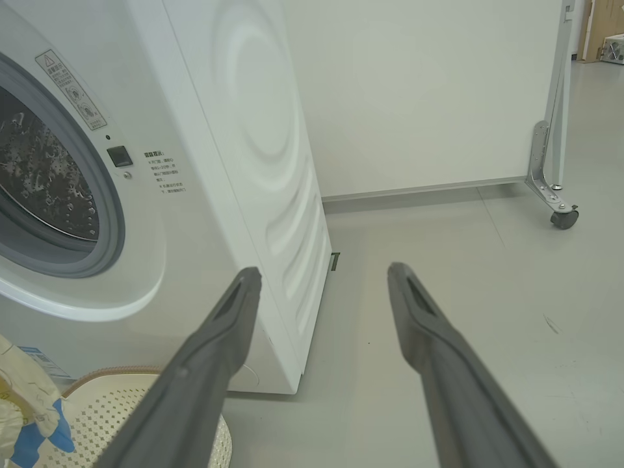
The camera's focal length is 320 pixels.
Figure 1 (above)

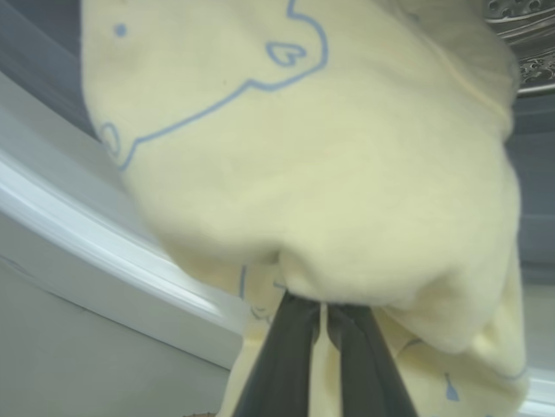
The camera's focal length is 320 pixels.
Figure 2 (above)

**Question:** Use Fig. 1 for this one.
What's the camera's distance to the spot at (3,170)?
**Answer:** 0.531 m

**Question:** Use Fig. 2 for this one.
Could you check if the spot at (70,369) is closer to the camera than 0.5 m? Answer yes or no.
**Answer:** yes

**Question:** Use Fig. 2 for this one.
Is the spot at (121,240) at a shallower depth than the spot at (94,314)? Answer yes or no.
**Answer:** yes

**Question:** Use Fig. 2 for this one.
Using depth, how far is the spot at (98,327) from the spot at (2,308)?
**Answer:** 0.106 m

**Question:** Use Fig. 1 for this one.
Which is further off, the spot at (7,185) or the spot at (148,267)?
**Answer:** the spot at (7,185)

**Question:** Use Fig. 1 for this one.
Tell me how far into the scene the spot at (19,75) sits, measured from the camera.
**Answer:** 0.320 m

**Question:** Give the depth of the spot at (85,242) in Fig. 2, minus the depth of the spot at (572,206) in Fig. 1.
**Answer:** -0.593 m

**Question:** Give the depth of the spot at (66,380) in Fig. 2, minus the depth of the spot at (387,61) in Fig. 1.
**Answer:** -0.409 m

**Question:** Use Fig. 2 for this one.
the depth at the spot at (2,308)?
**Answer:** 0.378 m

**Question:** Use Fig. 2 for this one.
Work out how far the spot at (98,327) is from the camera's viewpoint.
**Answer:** 0.375 m

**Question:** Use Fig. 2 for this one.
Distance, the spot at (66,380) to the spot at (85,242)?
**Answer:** 0.266 m

